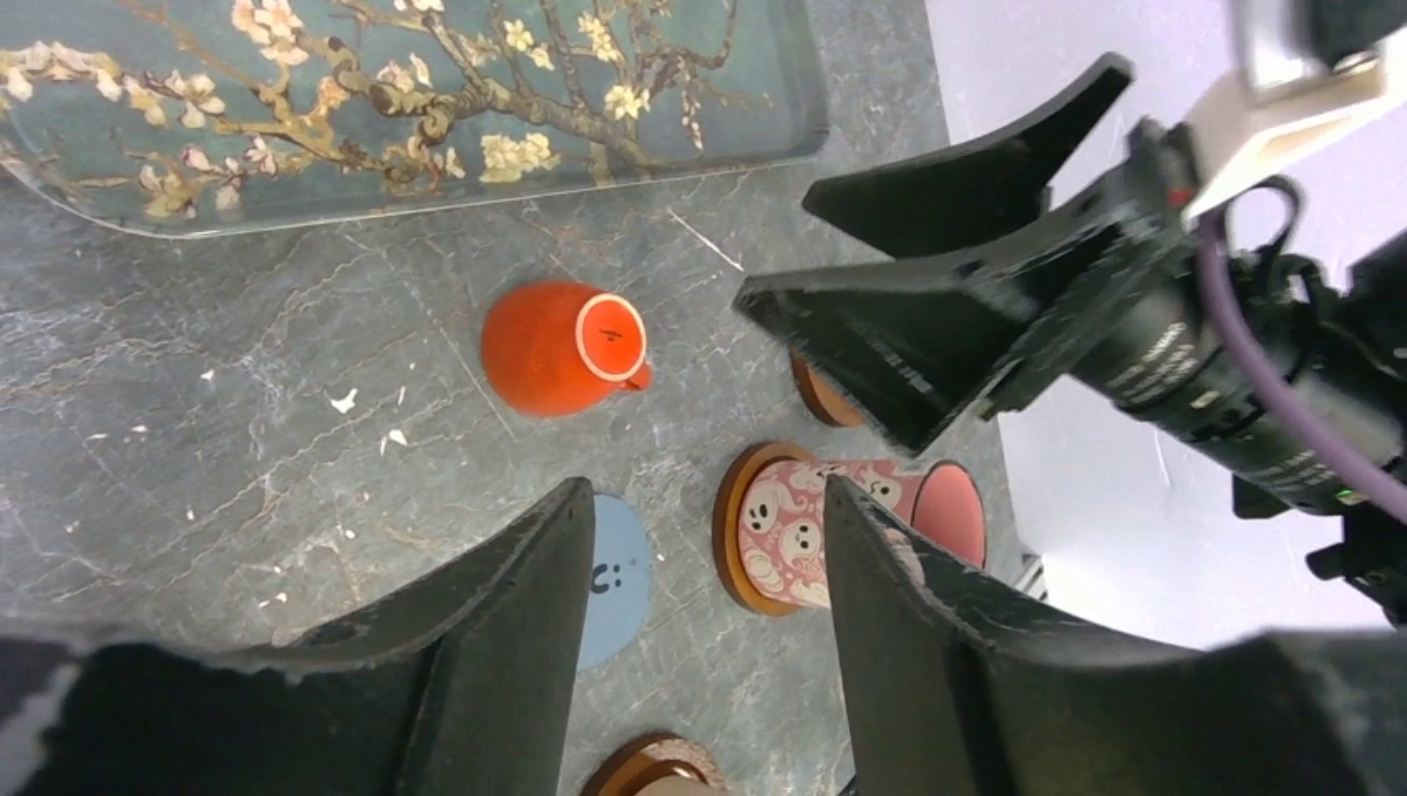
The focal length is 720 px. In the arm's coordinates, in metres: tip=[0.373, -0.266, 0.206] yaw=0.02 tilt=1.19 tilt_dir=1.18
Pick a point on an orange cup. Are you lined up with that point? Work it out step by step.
Orange cup: pixel (564, 330)
Where the gripper would land if lowered straight down: (366, 497)
Offset right in the picture: about 0.057 m
Offset up in the picture: about 0.069 m
Picture right, in the arm's axes = (cos(yaw), sin(yaw)) = (cos(0.02), sin(0.02)) = (1.000, 0.020)
Picture up, in the arm's axes = (-sin(yaw), cos(yaw)) = (-0.020, 1.000)
Move = offset right * picture right + offset up * picture up = 0.057 * (1.000, 0.020) + 0.069 * (-0.020, 1.000) = (0.056, 0.070) m
Goal = tip + move = (0.373, -0.266) + (0.056, 0.070) = (0.429, -0.196) m
Length of the move = sqrt(0.056^2 + 0.070^2) = 0.090 m
Lined up (within 0.02 m)? 0.090 >= 0.02, so no
